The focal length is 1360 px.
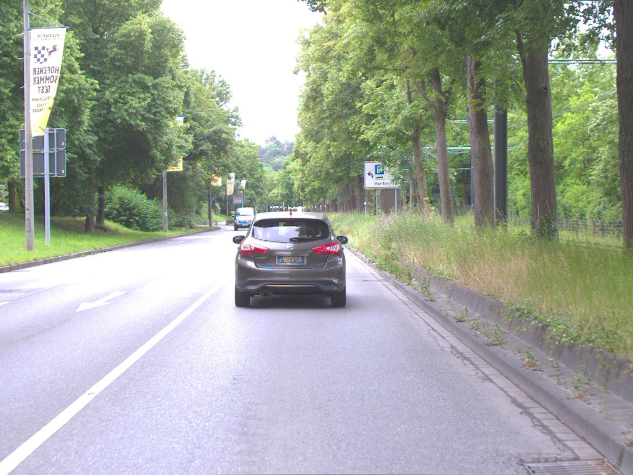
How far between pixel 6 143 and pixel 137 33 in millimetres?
13244

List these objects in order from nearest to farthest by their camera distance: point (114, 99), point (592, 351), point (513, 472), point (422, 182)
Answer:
point (513, 472) → point (592, 351) → point (422, 182) → point (114, 99)

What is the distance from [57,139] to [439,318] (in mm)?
34016

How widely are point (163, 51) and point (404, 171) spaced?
1538cm

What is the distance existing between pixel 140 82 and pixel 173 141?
3.53 meters

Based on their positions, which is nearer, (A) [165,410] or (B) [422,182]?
(A) [165,410]

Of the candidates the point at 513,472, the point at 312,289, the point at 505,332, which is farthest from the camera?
the point at 312,289

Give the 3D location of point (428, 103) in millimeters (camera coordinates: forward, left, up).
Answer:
(48415, -4007, 4735)

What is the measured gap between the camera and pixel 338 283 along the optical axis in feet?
67.1

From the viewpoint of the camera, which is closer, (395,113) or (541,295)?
(541,295)

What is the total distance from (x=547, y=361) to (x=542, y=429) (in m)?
3.03

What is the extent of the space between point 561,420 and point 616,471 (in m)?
2.05

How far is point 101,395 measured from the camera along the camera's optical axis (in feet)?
37.1

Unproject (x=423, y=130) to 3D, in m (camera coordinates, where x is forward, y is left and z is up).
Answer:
(50.17, -3.95, 3.92)

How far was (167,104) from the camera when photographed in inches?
2703

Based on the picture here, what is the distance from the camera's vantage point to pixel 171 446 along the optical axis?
8.88m

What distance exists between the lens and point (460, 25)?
70.6ft

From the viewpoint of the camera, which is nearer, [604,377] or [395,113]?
[604,377]

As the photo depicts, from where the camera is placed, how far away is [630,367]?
1002 centimetres

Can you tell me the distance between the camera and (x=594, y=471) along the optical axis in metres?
8.21

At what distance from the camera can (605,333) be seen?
11.7 meters

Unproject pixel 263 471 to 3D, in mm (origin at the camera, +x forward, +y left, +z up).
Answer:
(8014, 315, -1371)

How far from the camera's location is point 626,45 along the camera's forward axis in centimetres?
2033
